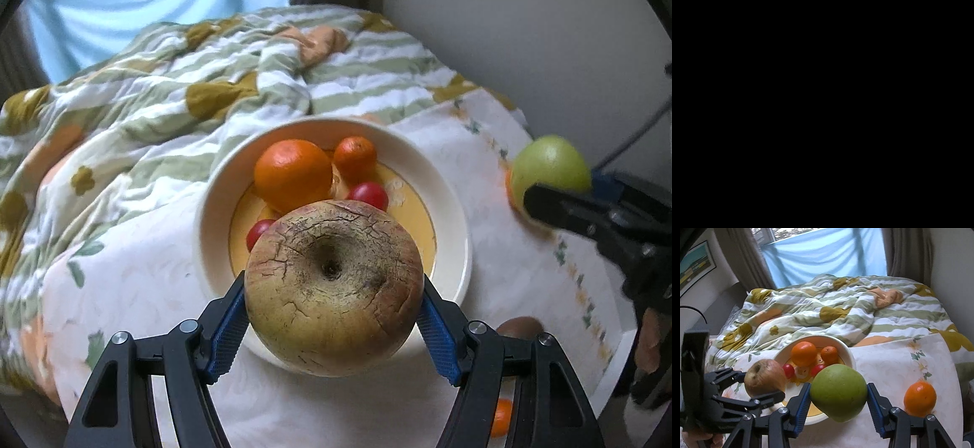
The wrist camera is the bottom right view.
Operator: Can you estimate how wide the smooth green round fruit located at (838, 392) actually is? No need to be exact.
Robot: about 5 centimeters
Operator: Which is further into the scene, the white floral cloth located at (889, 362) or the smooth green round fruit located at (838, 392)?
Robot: the white floral cloth
